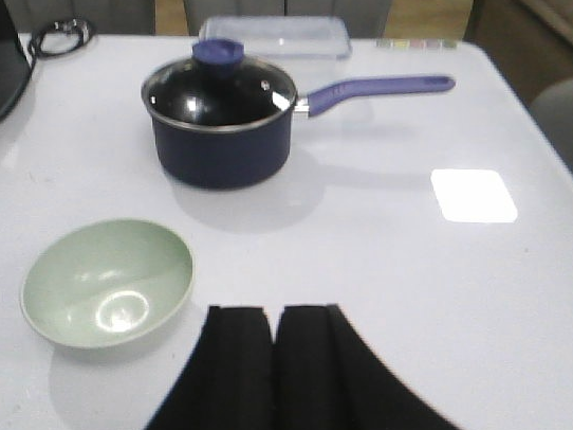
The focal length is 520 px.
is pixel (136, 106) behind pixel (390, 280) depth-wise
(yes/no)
yes
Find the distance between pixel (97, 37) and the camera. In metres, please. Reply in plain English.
0.876 meters, roughly.
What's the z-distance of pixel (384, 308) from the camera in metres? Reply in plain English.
Approximately 0.479 meters.
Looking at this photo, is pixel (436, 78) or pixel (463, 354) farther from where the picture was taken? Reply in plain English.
My answer is pixel (436, 78).
